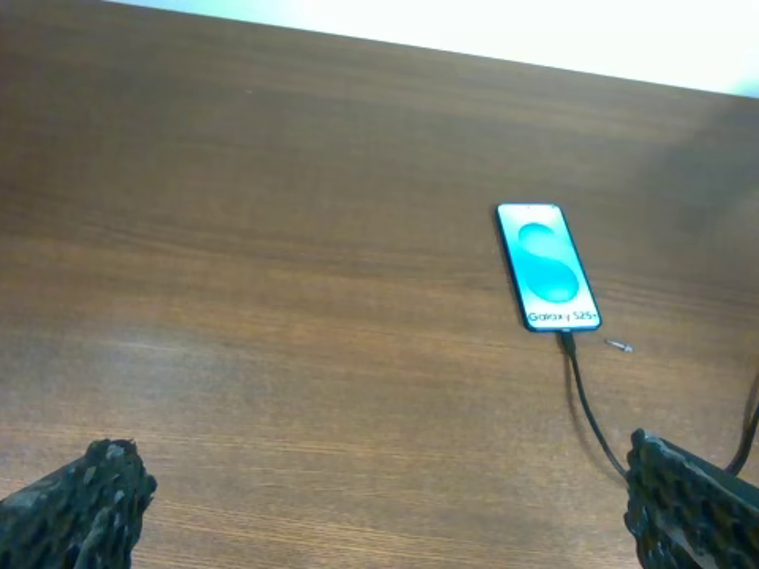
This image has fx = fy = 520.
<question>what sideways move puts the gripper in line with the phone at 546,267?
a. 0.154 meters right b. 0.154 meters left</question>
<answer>a</answer>
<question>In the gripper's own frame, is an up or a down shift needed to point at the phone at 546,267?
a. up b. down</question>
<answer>b</answer>
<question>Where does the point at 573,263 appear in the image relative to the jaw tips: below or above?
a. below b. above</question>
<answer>b</answer>
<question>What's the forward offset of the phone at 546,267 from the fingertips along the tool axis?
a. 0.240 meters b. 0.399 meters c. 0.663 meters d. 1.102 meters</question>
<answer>b</answer>
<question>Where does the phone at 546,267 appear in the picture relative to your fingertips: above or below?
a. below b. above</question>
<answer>b</answer>
